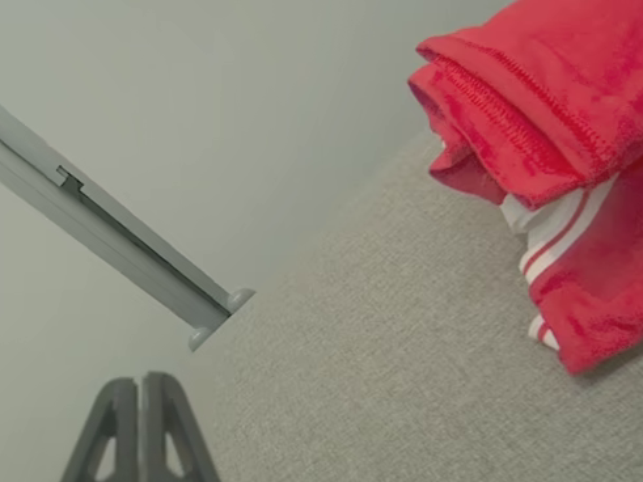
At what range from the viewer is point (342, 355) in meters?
0.33

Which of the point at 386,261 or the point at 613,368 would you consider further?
the point at 386,261

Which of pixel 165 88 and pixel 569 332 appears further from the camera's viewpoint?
pixel 165 88

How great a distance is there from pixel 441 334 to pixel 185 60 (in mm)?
510

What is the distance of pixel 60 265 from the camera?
0.75 metres

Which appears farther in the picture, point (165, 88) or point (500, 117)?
point (165, 88)

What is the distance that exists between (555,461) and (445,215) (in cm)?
16.5

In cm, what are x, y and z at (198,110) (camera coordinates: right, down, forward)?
(-13.6, -14.5, 73.0)

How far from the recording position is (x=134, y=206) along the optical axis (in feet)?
2.46

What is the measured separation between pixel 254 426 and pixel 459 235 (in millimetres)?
138

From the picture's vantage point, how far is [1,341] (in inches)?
30.00

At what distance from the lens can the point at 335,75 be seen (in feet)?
2.48

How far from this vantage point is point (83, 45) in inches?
26.48

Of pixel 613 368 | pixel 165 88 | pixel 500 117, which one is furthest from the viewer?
pixel 165 88

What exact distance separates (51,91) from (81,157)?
3.09 inches

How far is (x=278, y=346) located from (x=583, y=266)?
18.2 cm

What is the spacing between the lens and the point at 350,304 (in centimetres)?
36.8

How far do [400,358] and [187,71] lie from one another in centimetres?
50.2

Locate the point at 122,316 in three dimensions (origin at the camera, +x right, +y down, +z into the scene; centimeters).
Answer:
(-25.0, 9.2, 79.6)

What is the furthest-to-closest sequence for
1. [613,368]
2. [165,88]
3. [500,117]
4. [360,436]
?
[165,88], [360,436], [500,117], [613,368]

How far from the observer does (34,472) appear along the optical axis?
0.84 metres

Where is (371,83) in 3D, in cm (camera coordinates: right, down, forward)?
(4.6, -16.7, 76.9)

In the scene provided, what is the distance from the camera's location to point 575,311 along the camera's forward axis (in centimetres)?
24.2
